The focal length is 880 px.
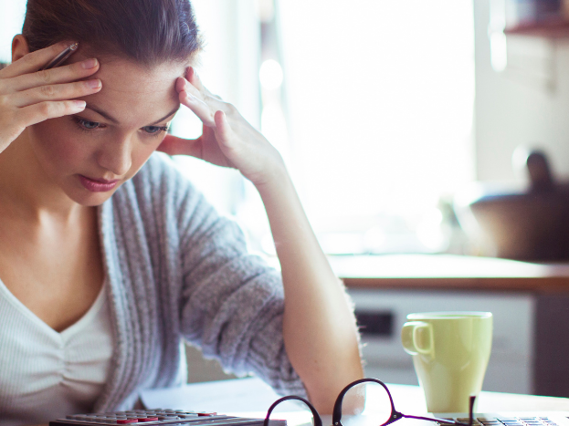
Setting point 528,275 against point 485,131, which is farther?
point 485,131

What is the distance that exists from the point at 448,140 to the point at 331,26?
677 mm

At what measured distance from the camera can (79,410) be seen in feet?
4.06

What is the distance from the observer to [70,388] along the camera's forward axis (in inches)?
48.3

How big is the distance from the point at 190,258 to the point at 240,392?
0.76ft

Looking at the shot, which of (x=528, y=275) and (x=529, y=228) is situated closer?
(x=528, y=275)

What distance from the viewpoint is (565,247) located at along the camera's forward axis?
247 centimetres

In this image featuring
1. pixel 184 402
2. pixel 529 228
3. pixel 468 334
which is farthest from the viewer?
pixel 529 228

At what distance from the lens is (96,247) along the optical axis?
1.36m

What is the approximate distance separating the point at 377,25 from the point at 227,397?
2355mm

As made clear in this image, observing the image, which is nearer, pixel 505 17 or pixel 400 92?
pixel 505 17

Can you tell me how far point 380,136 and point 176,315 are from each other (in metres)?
2.07

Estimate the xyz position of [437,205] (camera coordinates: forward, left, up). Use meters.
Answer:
(2.97, -0.50, 0.02)

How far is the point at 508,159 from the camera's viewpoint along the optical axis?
2.93 m

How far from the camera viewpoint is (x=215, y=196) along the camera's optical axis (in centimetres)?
352

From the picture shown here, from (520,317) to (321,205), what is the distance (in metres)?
1.41

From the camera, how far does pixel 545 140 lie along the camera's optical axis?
286 centimetres

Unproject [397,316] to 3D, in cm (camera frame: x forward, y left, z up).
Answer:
(230, -29, -27)

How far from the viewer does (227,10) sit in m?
3.58

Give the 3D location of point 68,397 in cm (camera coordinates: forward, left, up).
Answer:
(123, 31, -26)

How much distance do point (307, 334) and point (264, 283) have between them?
121 mm

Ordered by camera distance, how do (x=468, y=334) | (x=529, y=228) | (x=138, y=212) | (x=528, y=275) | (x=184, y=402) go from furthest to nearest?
(x=529, y=228), (x=528, y=275), (x=138, y=212), (x=184, y=402), (x=468, y=334)

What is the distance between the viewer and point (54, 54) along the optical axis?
3.50ft
